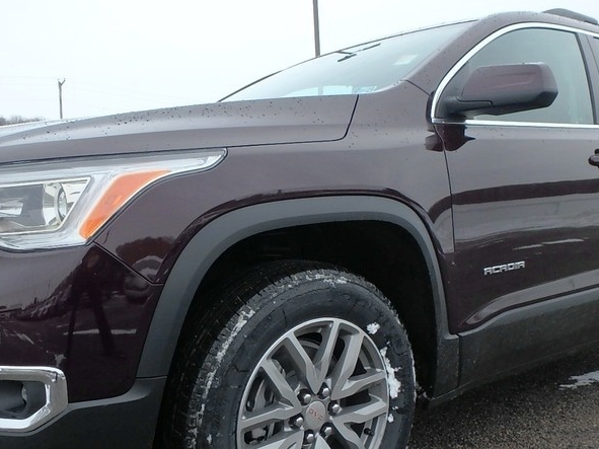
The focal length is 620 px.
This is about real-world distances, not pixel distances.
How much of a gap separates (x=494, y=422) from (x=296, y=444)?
128 cm

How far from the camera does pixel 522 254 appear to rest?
83.7 inches

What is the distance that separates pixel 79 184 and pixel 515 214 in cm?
140

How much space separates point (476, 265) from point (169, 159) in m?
1.05

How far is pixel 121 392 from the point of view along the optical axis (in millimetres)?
1383

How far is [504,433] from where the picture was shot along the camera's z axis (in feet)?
8.01

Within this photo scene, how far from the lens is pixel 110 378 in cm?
137

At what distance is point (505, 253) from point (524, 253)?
0.11m

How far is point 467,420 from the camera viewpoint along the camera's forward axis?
2599 millimetres

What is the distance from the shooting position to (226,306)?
1.55 meters

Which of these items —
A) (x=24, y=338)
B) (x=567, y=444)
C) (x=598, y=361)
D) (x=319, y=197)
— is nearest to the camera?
(x=24, y=338)

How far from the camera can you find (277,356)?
163cm

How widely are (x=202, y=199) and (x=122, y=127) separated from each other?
0.96 feet

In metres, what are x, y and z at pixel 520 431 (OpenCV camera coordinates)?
(0.88, 0.83, 2.46)

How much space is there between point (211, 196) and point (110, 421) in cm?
56

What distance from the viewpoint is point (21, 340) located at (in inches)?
51.5

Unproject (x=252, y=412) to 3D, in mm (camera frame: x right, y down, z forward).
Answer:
(-119, 478, 1561)

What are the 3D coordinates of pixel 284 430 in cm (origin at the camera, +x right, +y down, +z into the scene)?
(-4, 54, 161)

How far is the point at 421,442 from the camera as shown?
2371 millimetres

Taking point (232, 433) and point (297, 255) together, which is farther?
point (297, 255)

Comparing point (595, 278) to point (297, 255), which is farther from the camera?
point (595, 278)

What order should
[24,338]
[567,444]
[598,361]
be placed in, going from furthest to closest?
[598,361] > [567,444] > [24,338]

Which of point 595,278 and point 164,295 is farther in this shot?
point 595,278
